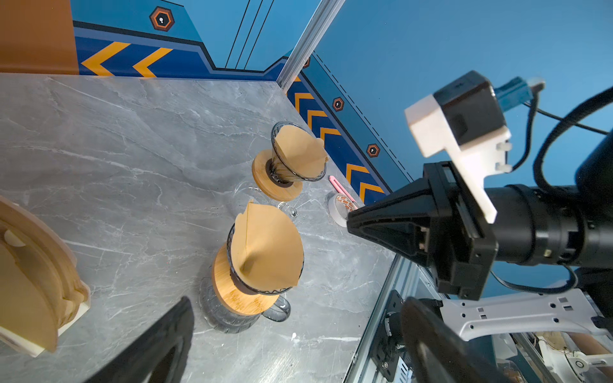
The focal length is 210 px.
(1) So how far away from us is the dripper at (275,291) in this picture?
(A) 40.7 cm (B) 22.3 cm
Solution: (B)
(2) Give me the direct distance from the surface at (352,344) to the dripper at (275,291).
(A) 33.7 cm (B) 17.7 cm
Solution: (A)
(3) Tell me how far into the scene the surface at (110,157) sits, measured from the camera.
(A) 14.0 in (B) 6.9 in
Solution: (A)
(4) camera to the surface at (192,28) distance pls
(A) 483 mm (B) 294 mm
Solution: (A)
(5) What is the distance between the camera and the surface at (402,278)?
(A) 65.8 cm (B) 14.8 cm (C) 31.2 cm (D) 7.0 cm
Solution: (A)
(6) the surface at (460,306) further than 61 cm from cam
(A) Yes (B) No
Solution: (B)
